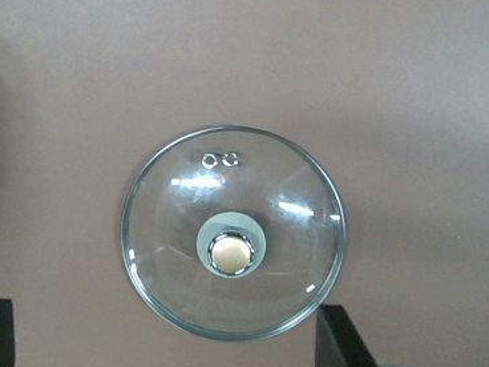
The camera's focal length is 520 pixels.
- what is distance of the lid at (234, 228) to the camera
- approx. 518mm
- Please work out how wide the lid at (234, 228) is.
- approx. 242mm
